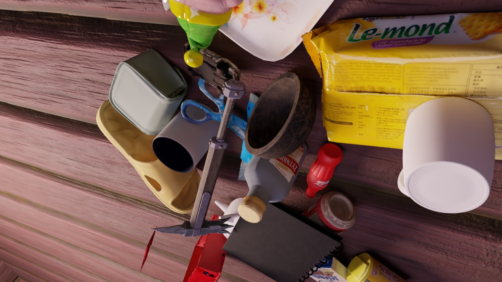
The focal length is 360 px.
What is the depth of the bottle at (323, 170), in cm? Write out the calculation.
Endpoints: (336, 144), (307, 197)
True span ≈ 9.6 cm
Apparent span = sqrt((336 - 307)^2 + (197 - 144)^2) = 60 px
Depth = focal length * true span / apparent span = 360 * 9.6 / 60 = 57.6 cm
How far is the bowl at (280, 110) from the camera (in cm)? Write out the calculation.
Endpoints: (280, 74), (280, 157)
True span ≈ 11.2 cm
Apparent span = 157 - 74 = 83 px
Depth = focal length * true span / apparent span = 360 * 11.2 / 83 = 48.6 cm
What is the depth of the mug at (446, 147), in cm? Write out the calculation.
Endpoints: (446, 97), (446, 212)
True span ≈ 11.7 cm
Apparent span = 212 - 97 = 115 px
Depth = focal length * true span / apparent span = 360 * 11.7 / 115 = 36.6 cm
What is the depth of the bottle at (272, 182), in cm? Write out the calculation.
Endpoints: (304, 143), (242, 218)
True span ≈ 14.3 cm
Apparent span = sqrt((304 - 242)^2 + (218 - 143)^2) = 97 px
Depth = focal length * true span / apparent span = 360 * 14.3 / 97 = 53.1 cm
